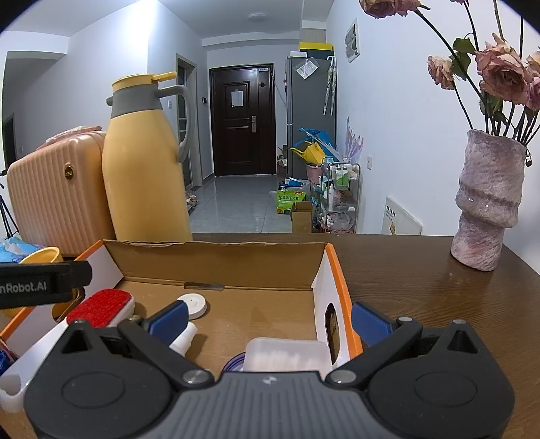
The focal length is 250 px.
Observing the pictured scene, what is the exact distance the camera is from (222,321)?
273 mm

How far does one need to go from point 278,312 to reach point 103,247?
0.270m

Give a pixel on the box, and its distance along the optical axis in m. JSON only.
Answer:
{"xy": [215, 260], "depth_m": 0.314}

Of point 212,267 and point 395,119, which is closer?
point 212,267

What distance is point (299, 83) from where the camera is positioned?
7.724 feet

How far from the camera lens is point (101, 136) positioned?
0.346 metres

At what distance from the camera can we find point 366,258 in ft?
1.298

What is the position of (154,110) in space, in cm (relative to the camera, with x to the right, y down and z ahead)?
(-17.9, -20.6, 31.8)

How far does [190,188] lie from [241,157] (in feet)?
3.640

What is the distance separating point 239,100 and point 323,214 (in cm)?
308.6

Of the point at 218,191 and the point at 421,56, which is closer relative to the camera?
the point at 421,56

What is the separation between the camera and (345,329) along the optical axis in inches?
7.05

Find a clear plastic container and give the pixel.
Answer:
(287,353)

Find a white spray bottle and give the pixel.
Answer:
(183, 338)

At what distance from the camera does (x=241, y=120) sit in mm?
4008

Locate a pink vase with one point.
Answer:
[486, 203]

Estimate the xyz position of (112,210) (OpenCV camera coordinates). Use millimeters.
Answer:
(-262, -55, 354)

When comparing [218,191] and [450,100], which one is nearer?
[450,100]

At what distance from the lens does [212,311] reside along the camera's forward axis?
288mm

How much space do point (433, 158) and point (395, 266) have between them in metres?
0.721

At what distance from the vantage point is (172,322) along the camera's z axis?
0.352ft
